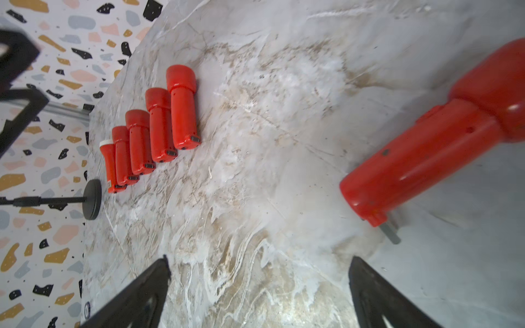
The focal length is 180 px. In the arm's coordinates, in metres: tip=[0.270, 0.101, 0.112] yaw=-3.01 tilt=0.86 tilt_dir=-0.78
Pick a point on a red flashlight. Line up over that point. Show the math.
Red flashlight: pixel (157, 94)
Spot straight below the gripper: (321, 236)
Offset right in the picture ≈ -0.259 m
Offset up in the picture ≈ 0.199 m
Picture right, in the arm's axes = (cos(yaw), sin(yaw)) = (cos(-3.01), sin(-3.01)) = (-0.991, -0.131)
Picture up, in the arm's axes = (-sin(yaw), cos(yaw)) = (0.131, -0.991)
Move = offset right · picture right + offset up · picture up = -0.259 · (-0.991, -0.131) + 0.199 · (0.131, -0.991) = (0.283, -0.163) m
Goal = tip + move = (0.270, 0.101) + (0.283, -0.163) = (0.553, -0.062) m
Length of the move = √(0.283² + (-0.163)²) = 0.327 m
Lined up already (within 0.02 m)? 0.327 ≥ 0.02, so no
